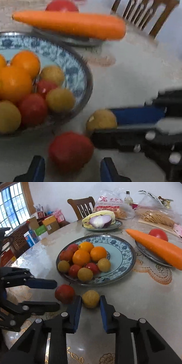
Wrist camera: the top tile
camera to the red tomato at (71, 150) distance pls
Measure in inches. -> Close to 4.6 inches.
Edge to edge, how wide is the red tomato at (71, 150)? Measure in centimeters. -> Best guess: 3.1 centimeters.
